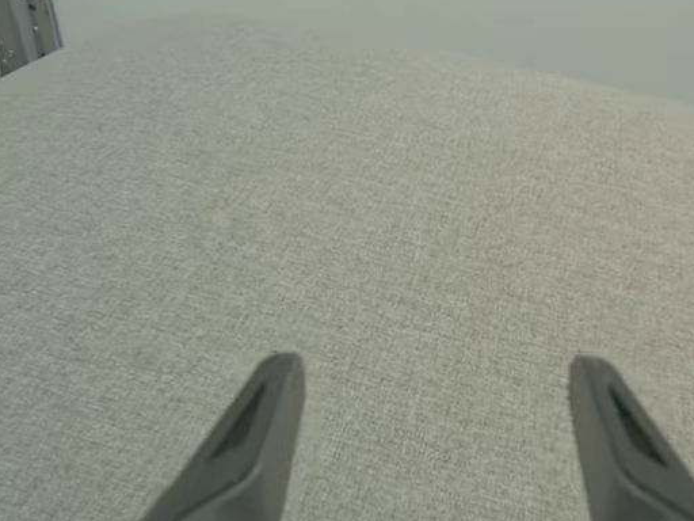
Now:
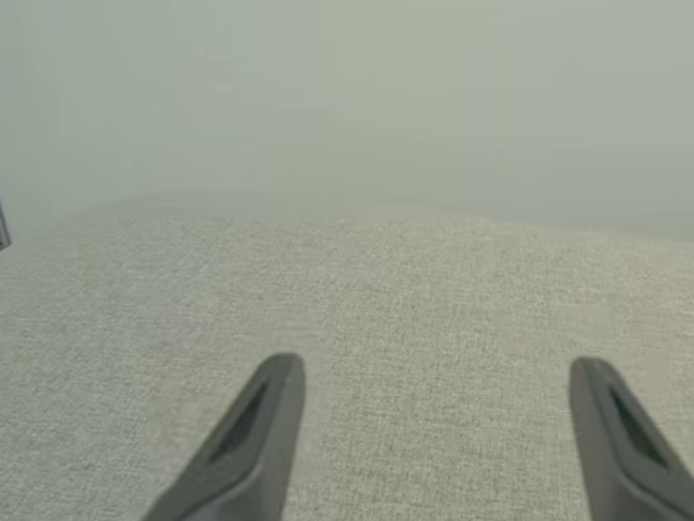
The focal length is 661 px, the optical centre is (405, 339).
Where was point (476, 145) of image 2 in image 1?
[561, 4]
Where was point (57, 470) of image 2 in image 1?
[78, 258]
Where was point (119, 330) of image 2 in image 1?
[156, 135]
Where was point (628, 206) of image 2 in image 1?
out of view
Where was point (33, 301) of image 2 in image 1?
[71, 100]
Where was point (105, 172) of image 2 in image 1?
[164, 1]
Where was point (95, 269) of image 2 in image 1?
[138, 75]
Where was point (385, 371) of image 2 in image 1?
[430, 204]
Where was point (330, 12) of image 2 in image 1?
out of view
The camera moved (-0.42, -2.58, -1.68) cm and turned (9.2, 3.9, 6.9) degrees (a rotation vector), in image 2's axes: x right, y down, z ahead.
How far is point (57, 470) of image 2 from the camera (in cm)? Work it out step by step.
In image 1: (78, 258)
Lens distortion: small
Without the rotation = (78, 258) rotated by (-9.2, -3.9, -6.9) degrees = (19, 407)
Shift in y = 407 - 470 = -63 px
Pixels from centre = 407 - 339 = 68 px
Depth = (focal length × move down - pixels from centre × move ahead) / shift = (661 × (-2.58) - 68 × (-1.68)) / (-63) = (-1705.38 - (-114.24)) / (-63) = -1591.14 / (-63) = 25.3 cm
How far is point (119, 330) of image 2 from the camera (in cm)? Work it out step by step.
In image 1: (156, 135)
Lens distortion: small
Without the rotation = (156, 135) rotated by (-9.2, -3.9, -6.9) degrees = (96, 276)
Shift in y = 276 - 330 = -54 px
Pixels from centre = 276 - 339 = -63 px
Depth = (focal length × move down - pixels from centre × move ahead) / shift = (661 × (-2.58) - (-63) × (-1.68)) / (-54) = (-1705.38 - 105.84) / (-54) = -1811.22 / (-54) = 33.5 cm
